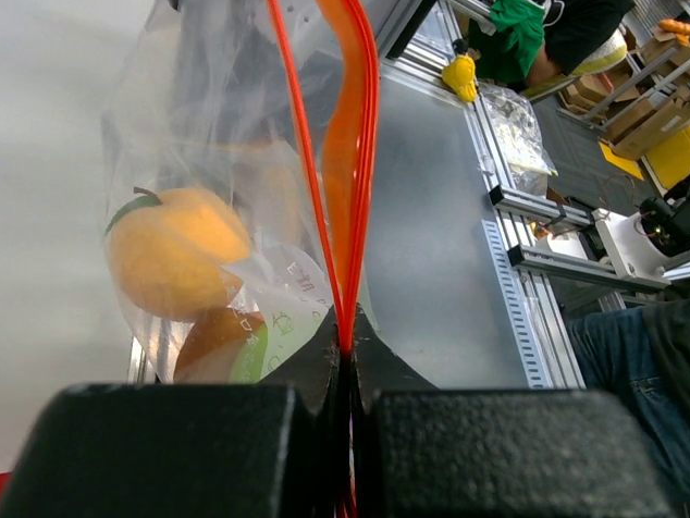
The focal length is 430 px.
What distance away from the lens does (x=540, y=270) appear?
709 millimetres

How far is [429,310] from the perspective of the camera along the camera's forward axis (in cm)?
55.6

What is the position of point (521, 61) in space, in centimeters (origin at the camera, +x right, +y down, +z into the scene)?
(53.9, -60.2, 128.2)

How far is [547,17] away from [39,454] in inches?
63.84

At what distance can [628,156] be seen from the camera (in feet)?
11.81

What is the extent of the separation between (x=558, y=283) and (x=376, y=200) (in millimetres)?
390

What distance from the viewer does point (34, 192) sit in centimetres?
39.7

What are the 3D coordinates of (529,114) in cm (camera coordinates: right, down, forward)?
(51.6, -40.3, 117.8)

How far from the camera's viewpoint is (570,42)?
4.522 feet

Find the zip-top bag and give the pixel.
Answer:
(217, 127)

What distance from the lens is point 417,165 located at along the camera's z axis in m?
0.70

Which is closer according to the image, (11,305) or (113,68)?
(11,305)

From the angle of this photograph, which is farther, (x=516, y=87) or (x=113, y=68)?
(x=516, y=87)

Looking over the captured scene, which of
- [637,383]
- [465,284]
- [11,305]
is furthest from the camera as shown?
[637,383]

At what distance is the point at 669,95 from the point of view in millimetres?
3244

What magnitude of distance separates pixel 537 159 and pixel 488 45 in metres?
0.40

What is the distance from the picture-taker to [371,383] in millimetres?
80

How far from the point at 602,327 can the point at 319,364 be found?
1002 millimetres
